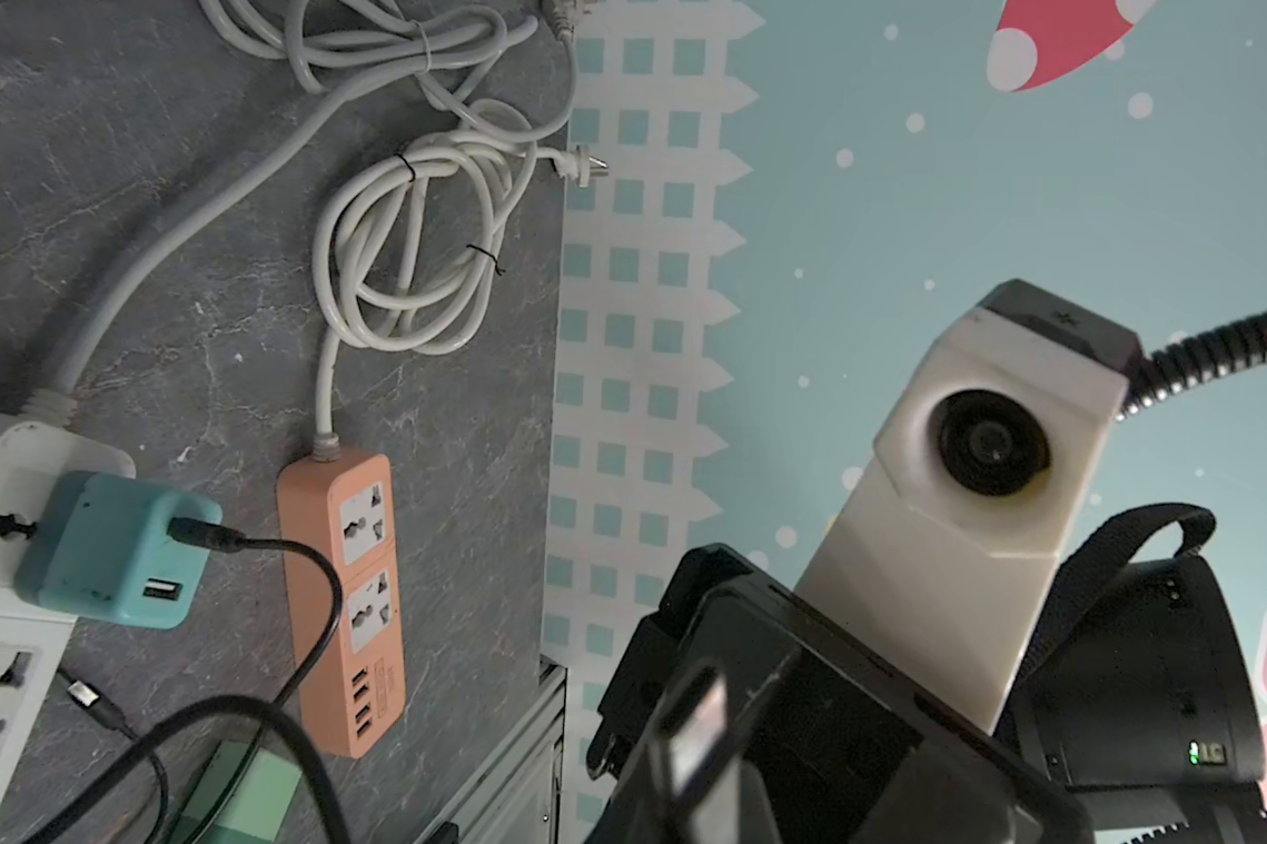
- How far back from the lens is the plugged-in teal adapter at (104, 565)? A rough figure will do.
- approx. 23 cm
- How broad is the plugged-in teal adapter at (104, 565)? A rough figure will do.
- approx. 5 cm
